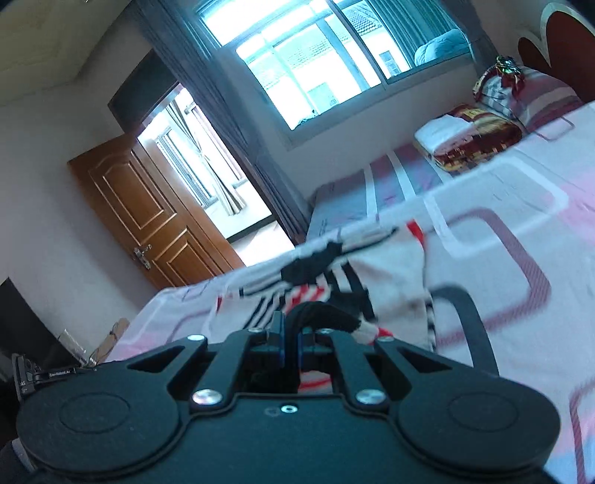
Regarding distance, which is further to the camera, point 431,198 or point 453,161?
point 453,161

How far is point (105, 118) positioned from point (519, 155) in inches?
112.99

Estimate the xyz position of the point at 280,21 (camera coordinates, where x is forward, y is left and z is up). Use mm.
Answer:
(1487, 105, 1695)

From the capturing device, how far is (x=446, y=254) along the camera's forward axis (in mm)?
381

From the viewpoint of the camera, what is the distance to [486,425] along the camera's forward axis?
0.042 meters

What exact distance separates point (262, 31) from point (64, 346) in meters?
2.418

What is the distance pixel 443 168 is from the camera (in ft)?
3.887

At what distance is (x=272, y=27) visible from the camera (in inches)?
60.15

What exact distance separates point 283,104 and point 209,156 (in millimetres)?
1954

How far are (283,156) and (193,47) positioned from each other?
3.623ft

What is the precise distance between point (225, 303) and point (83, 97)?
8.583 ft

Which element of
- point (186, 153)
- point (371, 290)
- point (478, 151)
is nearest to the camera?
point (371, 290)

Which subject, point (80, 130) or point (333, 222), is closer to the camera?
point (333, 222)

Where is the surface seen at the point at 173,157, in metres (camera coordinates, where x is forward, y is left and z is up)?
(3.560, 1.746, 1.412)

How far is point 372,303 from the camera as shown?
0.400 m

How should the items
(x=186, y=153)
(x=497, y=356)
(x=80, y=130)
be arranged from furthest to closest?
(x=186, y=153), (x=80, y=130), (x=497, y=356)

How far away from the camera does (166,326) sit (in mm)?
761

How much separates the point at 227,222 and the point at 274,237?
1.043 m

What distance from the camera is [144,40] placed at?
5.069 feet

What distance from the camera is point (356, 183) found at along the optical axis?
1713 millimetres

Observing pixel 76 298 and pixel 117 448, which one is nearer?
pixel 117 448

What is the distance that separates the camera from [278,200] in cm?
201.1

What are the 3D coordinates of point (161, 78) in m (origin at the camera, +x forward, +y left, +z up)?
(1.678, 1.052, 1.394)
